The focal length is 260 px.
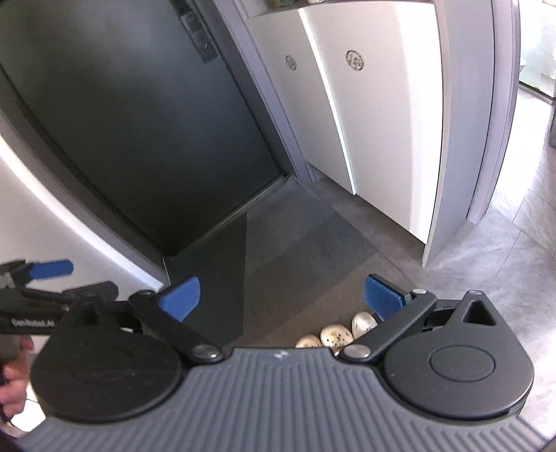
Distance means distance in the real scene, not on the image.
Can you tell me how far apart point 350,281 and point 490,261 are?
2.148 feet

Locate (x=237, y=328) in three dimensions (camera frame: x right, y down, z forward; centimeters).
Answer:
(-21.6, 45.9, 114.1)

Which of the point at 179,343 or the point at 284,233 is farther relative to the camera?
the point at 284,233

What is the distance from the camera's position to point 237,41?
2.619ft

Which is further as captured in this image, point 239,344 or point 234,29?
point 239,344

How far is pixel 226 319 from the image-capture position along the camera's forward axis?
1.190 metres

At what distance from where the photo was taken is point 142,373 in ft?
0.155

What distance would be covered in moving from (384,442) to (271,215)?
1479 mm

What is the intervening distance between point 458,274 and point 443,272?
0.235 feet

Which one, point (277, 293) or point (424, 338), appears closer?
point (424, 338)

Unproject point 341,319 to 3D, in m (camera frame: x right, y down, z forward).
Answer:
(0.238, 0.363, 1.001)

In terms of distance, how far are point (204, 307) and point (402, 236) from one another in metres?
1.054

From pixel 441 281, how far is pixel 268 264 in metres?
0.829

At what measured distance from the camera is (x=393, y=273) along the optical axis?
1035mm

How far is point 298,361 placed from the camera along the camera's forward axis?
0.188 feet

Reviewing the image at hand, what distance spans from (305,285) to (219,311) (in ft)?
1.490

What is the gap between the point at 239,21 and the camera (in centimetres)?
73.9

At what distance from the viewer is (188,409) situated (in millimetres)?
40

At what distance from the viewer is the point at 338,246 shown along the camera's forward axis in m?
1.219

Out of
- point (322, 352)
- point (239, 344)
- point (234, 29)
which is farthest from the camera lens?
point (239, 344)

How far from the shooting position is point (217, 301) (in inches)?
50.03

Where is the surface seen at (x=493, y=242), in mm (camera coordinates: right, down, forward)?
(948, 52, 881)

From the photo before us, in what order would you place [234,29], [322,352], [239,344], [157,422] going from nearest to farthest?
1. [157,422]
2. [322,352]
3. [234,29]
4. [239,344]
